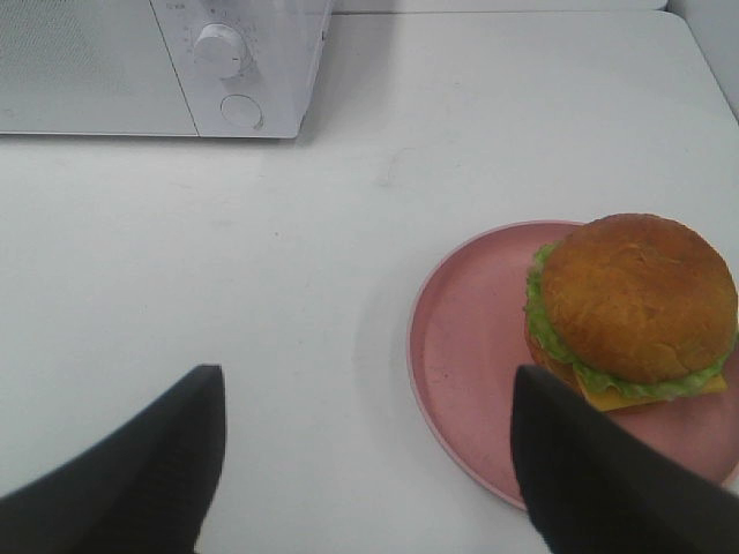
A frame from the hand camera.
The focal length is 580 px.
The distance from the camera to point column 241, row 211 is 19.2 inches.
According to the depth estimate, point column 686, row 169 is 19.3 inches from the camera.
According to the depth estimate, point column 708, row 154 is 19.6 inches from the camera.
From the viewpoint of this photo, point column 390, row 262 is 17.4 inches away.
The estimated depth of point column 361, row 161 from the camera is 20.4 inches.
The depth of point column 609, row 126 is 20.8 inches.
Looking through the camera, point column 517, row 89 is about 22.6 inches away.
